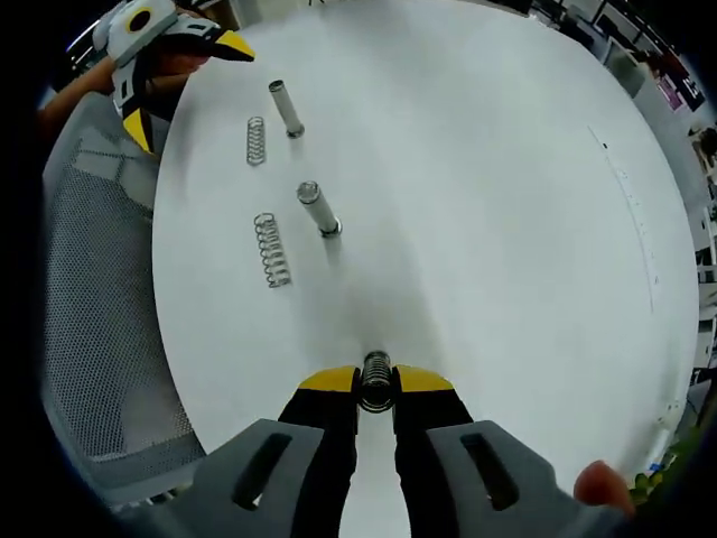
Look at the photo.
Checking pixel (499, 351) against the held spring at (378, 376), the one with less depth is the held spring at (378, 376).
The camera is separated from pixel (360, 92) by 18.6 cm.
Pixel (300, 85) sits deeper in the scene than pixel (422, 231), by 3.2 cm.
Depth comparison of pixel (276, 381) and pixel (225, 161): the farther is pixel (225, 161).
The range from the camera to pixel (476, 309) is 14.9 cm.
